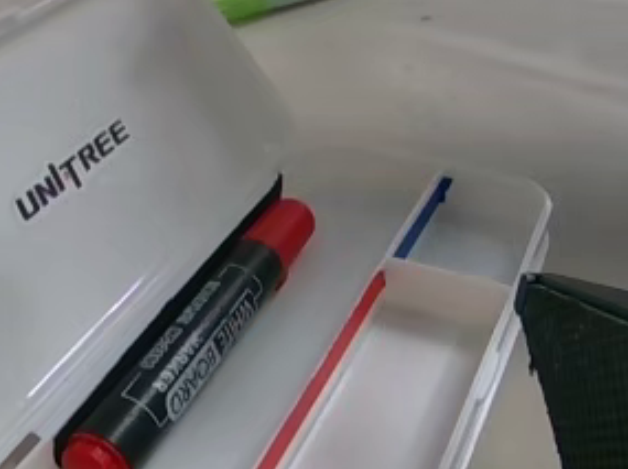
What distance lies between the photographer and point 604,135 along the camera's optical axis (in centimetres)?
35.5

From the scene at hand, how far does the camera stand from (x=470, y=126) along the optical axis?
35.7 centimetres

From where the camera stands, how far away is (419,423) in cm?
22.5

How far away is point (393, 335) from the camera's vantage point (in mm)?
250

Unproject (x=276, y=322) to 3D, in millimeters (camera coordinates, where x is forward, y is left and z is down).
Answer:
(251, 11, 25)

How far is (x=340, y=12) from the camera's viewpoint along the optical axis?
0.449 m

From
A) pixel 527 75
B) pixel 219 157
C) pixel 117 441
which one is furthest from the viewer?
pixel 527 75

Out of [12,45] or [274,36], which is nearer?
[12,45]

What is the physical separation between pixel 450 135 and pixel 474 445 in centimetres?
15.9

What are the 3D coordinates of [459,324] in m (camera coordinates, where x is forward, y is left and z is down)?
(0.257, -0.041, 0.026)

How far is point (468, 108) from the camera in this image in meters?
0.370

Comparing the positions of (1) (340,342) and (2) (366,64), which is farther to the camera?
(2) (366,64)

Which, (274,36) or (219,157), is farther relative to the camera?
(274,36)

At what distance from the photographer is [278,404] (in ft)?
0.743

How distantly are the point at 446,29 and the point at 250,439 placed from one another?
0.279 meters

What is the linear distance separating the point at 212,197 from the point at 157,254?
0.031 m

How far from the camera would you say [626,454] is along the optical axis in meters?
0.084

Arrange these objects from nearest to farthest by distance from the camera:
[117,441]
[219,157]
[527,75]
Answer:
[117,441] < [219,157] < [527,75]

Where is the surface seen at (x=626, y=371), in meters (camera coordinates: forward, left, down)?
(0.085, -0.029, 0.013)

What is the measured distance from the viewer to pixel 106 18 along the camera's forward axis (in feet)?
0.796

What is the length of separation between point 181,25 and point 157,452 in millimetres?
135

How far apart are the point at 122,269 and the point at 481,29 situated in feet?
0.877

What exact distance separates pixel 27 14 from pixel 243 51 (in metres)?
0.091
